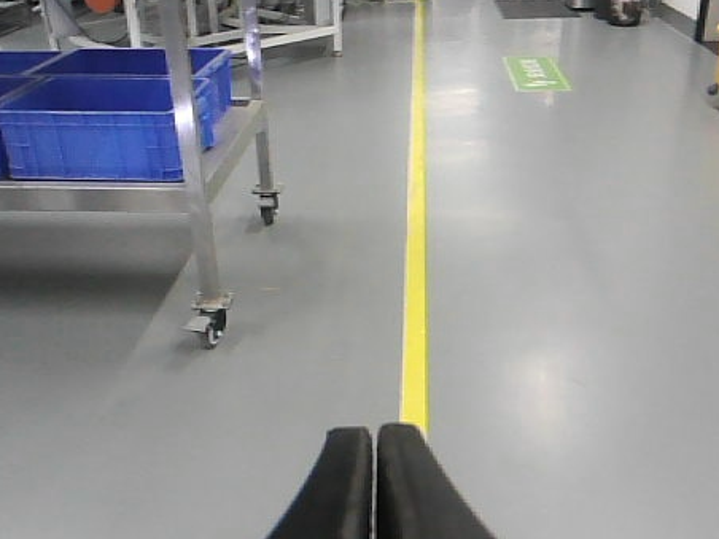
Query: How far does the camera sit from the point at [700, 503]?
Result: 135.7 centimeters.
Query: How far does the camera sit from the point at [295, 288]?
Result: 211.5 centimeters.
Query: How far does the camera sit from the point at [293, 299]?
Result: 206.2 centimeters.
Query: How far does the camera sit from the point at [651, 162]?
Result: 289.9 centimeters.
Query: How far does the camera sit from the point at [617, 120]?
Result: 336.1 centimeters.
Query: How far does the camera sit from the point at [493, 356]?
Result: 179.3 centimeters.
